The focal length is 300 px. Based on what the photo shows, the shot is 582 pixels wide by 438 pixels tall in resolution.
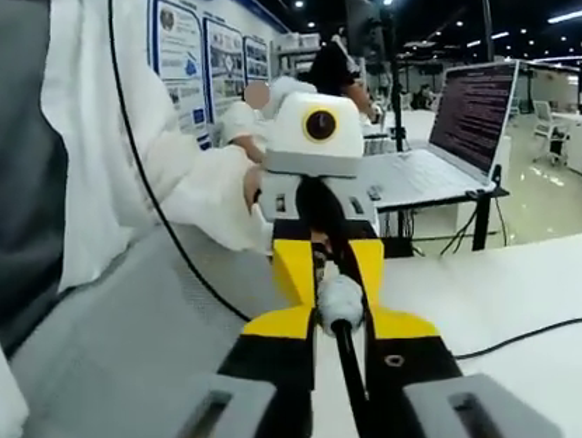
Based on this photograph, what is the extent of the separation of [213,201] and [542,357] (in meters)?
0.457

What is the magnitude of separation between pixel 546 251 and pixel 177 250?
26.38 inches

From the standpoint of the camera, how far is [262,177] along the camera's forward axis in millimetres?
230

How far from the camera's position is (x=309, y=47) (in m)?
3.673

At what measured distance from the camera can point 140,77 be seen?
299 mm

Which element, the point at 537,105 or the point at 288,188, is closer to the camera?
the point at 288,188

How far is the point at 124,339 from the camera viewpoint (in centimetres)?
20.5

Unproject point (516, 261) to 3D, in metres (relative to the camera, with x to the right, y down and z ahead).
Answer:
(0.438, 0.103, 0.460)

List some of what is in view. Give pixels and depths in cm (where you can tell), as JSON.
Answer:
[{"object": "black cable", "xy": [352, 378]}, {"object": "gland", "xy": [341, 299], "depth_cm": 12.2}]

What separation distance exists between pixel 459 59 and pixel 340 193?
5.248 meters

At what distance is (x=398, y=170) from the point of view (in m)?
0.628

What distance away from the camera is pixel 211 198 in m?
0.286

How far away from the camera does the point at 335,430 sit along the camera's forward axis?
0.893ft

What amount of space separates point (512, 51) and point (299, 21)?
4323 mm

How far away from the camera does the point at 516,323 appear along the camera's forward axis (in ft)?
1.095

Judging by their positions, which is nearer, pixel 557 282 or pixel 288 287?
pixel 288 287

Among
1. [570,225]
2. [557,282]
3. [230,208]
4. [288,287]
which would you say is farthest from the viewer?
[570,225]

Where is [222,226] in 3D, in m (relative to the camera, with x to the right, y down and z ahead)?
(-0.070, 0.009, 0.294)
